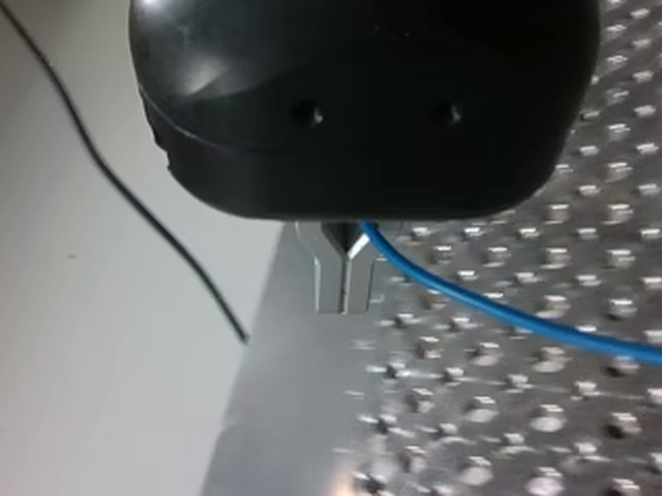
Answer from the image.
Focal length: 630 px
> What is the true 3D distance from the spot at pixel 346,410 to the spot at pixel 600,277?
about 10 cm
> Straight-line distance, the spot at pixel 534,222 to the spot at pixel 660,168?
about 5 cm
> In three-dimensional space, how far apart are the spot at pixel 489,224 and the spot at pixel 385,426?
about 9 cm
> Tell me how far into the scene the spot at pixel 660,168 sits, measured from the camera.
about 24 cm
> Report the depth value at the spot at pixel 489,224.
about 25 cm
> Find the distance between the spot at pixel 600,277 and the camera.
about 22 cm
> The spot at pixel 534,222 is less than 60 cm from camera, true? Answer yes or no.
yes
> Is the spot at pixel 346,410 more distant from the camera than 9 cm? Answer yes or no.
yes
